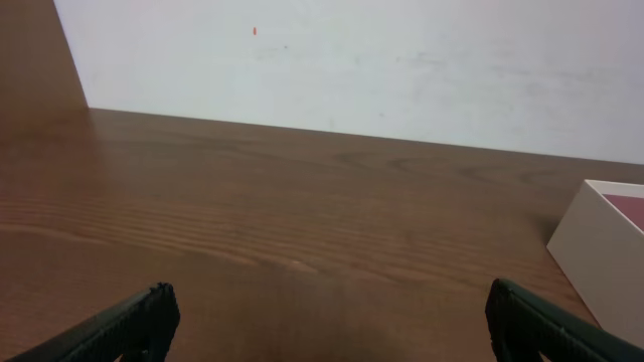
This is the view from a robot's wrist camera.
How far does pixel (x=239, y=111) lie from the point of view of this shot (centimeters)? It's 63 cm away.
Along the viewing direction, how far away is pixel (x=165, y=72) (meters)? Pixel (x=165, y=72) sits about 0.61 m away.
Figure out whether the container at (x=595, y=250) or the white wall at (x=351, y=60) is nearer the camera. The container, by the look of it.
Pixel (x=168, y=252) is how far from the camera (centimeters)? That's 33 cm.
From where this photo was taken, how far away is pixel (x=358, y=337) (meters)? Somewhere near 0.27 m.
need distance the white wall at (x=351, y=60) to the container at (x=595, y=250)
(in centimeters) Around 43 cm, point to point.
